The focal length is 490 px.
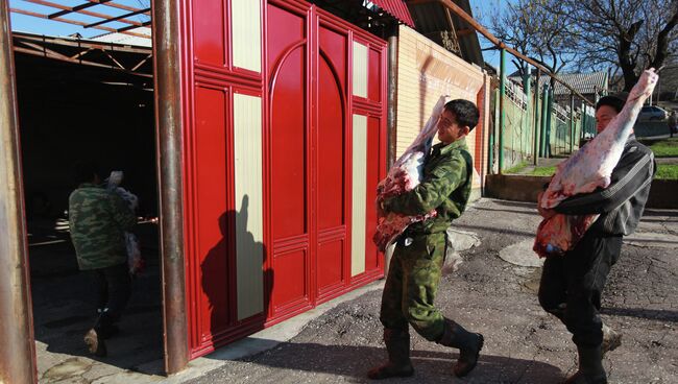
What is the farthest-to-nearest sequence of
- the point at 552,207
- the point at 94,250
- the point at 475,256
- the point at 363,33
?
1. the point at 475,256
2. the point at 363,33
3. the point at 94,250
4. the point at 552,207

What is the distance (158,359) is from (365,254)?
2.53 metres

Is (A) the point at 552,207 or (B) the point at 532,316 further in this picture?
(B) the point at 532,316

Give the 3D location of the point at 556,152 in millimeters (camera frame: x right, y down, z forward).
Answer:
(8730, -1570, 19500)

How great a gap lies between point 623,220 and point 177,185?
8.90ft

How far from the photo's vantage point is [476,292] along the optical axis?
512cm

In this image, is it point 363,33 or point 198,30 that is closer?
point 198,30

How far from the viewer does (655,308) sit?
4.33 meters

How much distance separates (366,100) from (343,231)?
1447 mm

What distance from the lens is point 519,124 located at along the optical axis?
1386 cm

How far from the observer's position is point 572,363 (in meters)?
3.34

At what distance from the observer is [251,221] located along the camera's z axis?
391cm

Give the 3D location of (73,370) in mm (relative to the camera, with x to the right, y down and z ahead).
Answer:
(-1972, 1329, 3609)

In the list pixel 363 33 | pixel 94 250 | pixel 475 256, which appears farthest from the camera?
pixel 475 256

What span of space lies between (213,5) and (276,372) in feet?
8.58

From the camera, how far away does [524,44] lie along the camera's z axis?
3114cm

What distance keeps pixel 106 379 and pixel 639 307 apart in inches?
176

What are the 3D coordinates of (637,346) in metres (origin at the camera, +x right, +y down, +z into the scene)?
(2.20, 1.14, 3.58)

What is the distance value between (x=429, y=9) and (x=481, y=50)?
7.37ft

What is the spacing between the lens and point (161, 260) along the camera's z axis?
10.6ft

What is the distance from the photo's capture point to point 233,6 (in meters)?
3.60

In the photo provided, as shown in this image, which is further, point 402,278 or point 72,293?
point 72,293

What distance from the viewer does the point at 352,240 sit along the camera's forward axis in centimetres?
523
